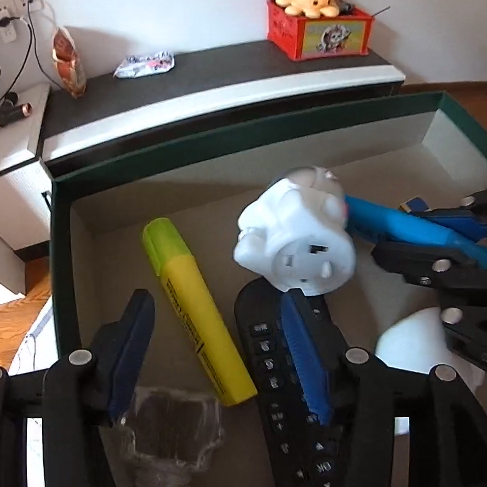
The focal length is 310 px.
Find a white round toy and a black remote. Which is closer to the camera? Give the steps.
White round toy: pixel (294, 239), depth ≈ 12.2 cm
Black remote: pixel (303, 449), depth ≈ 10.1 cm
Comparison: 10.1 < 12.2
Answer: black remote
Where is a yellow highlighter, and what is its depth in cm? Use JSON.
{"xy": [172, 262], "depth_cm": 15.0}
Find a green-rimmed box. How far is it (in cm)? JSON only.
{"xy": [390, 150], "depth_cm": 21.4}
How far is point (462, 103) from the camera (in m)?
1.44
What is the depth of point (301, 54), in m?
0.89
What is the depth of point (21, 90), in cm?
86.5
